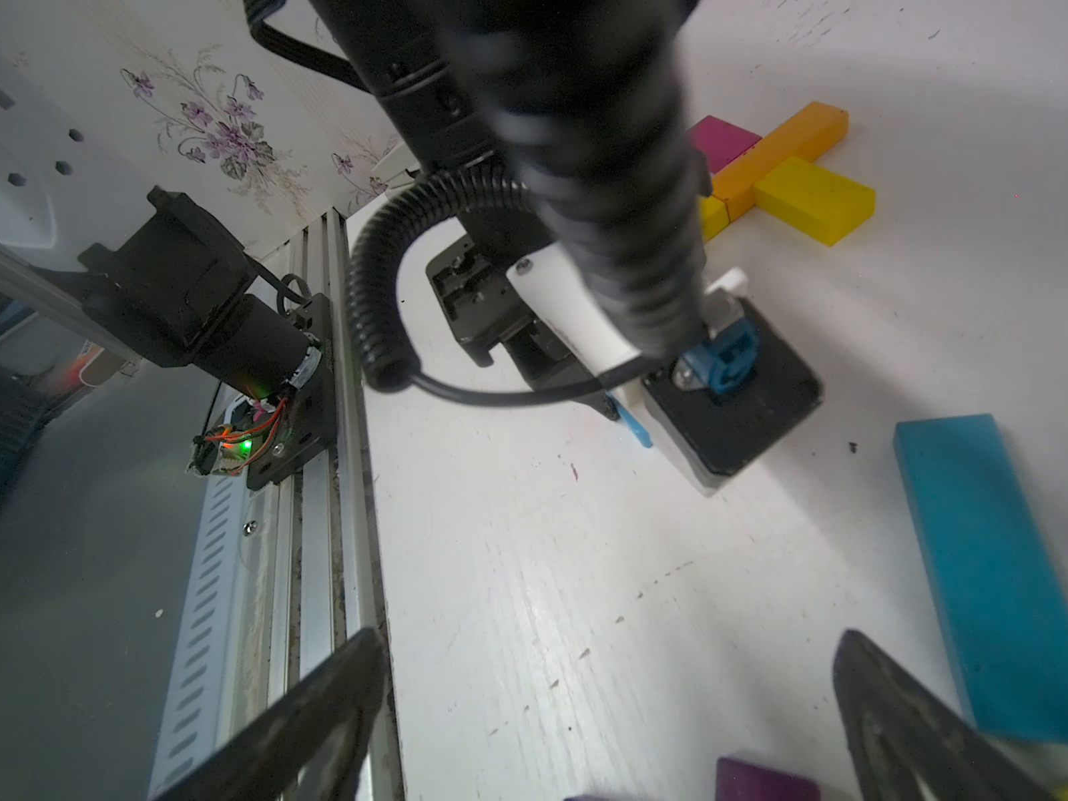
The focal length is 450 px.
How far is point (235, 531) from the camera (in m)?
0.309
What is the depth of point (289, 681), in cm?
23.0
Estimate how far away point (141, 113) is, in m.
0.473
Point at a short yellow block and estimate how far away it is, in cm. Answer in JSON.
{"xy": [806, 195], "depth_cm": 24.8}
